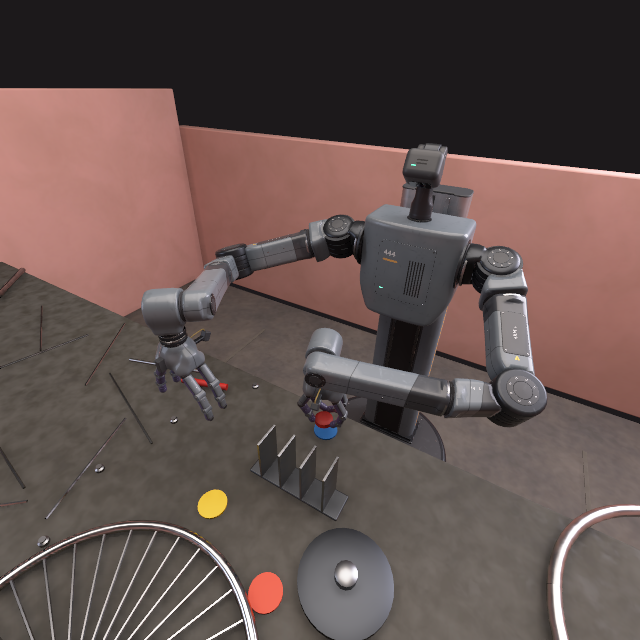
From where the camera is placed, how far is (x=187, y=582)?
724 millimetres

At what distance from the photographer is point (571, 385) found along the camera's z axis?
7.274 feet

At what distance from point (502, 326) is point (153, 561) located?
3.048 ft

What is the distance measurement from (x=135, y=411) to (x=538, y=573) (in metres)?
1.127

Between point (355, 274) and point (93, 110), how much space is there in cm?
200.3

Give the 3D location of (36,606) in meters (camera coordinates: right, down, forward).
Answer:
(-0.554, 0.560, 0.685)

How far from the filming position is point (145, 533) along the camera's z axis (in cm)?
79.9

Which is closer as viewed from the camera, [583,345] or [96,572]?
[96,572]

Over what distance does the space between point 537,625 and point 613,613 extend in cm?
16.5

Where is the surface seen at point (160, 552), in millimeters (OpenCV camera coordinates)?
(-350, 510, 768)

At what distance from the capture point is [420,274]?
98.4 cm

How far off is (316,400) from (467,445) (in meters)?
1.410

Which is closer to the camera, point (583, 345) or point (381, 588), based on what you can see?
point (381, 588)

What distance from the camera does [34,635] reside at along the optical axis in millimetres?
649

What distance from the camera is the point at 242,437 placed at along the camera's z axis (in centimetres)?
102.1

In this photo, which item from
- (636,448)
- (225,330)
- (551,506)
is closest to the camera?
(551,506)

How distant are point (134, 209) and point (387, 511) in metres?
2.714

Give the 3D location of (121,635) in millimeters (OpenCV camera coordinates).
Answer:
(-370, 587, 653)

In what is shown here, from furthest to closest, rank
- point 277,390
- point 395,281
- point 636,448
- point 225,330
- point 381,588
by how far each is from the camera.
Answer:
point 225,330 → point 636,448 → point 277,390 → point 395,281 → point 381,588

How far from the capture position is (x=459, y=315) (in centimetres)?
236.5

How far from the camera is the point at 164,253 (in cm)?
300.2

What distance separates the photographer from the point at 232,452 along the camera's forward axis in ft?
3.211
